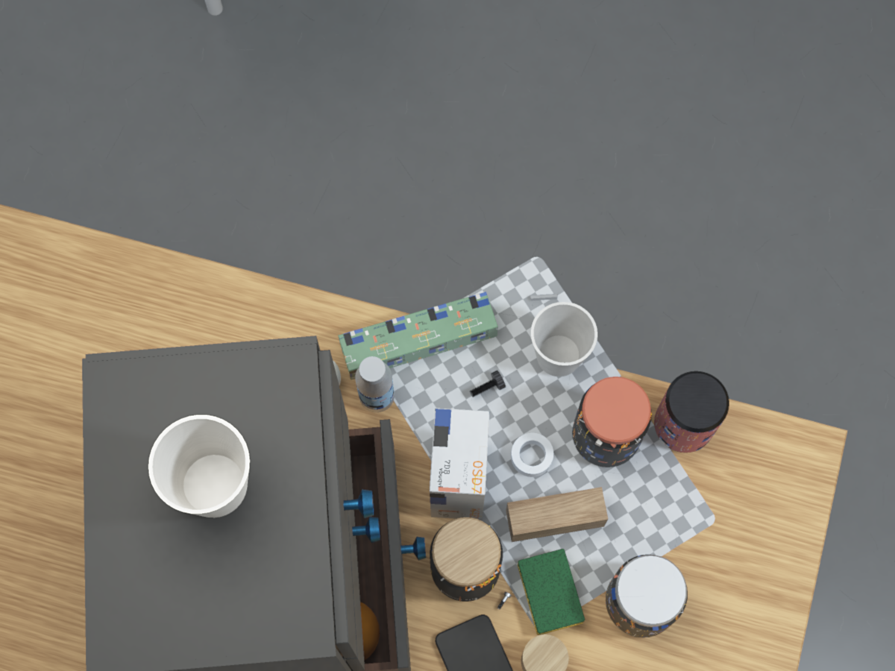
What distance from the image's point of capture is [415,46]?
2.812m

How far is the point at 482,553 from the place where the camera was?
1.701 metres

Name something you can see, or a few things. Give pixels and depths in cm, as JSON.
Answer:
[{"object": "jar", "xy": [465, 559], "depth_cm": 169.9}]

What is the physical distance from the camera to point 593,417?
68.53 inches

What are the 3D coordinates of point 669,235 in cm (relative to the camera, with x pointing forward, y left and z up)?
(270.0, -39.2, 17.7)

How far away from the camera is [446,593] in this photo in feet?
5.845

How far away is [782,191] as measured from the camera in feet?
8.939

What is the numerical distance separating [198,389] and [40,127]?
4.870 ft

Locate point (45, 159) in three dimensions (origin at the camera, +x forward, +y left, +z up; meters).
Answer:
(2.745, 0.721, 0.317)

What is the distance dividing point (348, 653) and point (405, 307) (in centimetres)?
125.4

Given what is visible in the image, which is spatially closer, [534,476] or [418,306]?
[534,476]

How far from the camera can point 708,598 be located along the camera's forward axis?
1.804 meters

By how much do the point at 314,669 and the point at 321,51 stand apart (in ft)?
5.237

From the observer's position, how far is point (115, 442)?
1.418m

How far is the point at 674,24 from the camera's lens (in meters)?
2.825

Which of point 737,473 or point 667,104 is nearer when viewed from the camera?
point 737,473

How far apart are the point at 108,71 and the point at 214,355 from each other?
4.917ft
